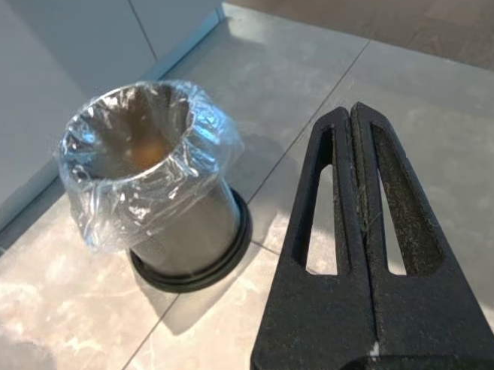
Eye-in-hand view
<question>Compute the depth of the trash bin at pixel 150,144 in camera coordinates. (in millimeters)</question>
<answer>765 millimeters</answer>
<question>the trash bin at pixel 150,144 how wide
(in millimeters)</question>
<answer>207 millimeters</answer>
